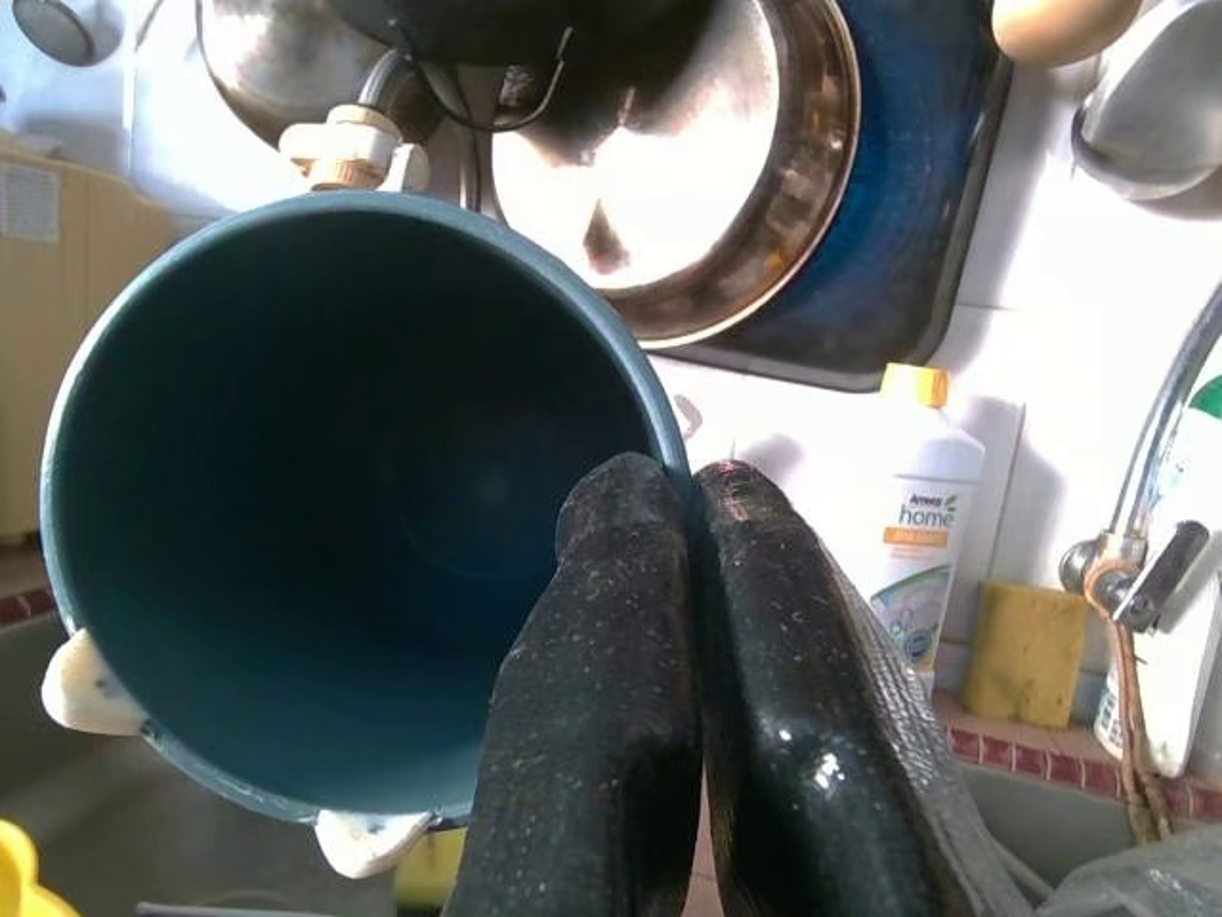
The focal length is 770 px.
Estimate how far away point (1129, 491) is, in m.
0.49
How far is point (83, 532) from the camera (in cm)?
10.9
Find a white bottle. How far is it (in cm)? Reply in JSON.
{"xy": [927, 463], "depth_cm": 46.1}
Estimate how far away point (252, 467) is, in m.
0.15
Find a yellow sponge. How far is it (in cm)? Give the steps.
Pixel: (1033, 629)
Edges: (1014, 719), (1038, 587)
Size in the image = √((1038 − 1014)² + (719 − 587)²) = 134 px
Physical size ≈ 9.1 cm
Distance = focal length × physical size ÷ size in the image = 770 × 9.1 ÷ 134 = 52.3 cm
